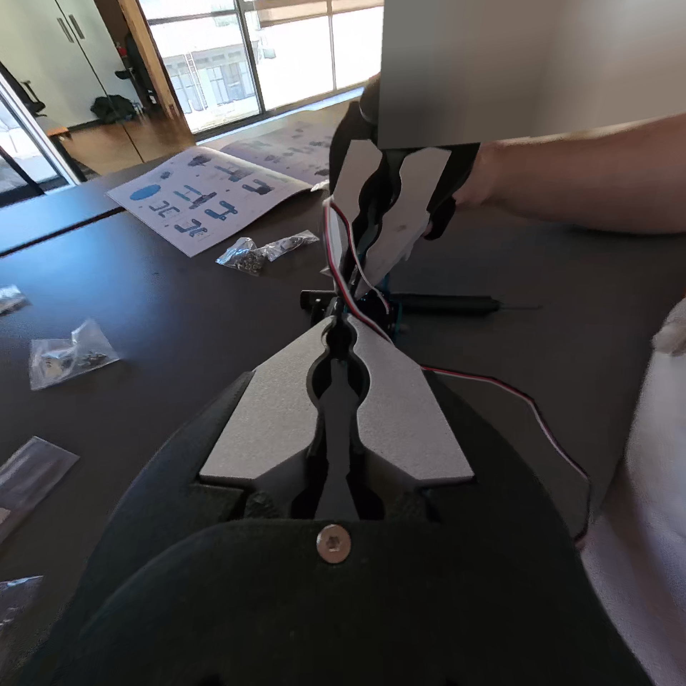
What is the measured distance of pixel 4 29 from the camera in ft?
8.741

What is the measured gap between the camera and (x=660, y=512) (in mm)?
137

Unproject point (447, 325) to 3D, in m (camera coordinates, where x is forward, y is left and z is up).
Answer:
(0.231, -0.084, 0.014)

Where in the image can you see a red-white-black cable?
(530, 400)

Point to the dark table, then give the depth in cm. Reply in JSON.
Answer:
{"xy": [167, 334], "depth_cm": 24.7}

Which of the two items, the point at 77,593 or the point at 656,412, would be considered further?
the point at 656,412

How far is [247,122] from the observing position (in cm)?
332.5

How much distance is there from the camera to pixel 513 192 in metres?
0.269

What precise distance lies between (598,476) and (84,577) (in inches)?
8.40

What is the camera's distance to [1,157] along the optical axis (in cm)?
151.5

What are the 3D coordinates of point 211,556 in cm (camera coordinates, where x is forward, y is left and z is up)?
(4.9, 2.2, -3.6)

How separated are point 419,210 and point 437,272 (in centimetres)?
11.7

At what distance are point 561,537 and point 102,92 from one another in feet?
16.727

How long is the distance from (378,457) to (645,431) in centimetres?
18.0

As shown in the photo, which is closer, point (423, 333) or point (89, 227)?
point (423, 333)

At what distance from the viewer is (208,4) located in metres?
2.646

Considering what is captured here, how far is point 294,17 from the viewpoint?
3157 mm

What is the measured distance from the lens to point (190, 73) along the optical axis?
111.04 inches

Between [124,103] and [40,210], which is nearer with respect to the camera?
[40,210]
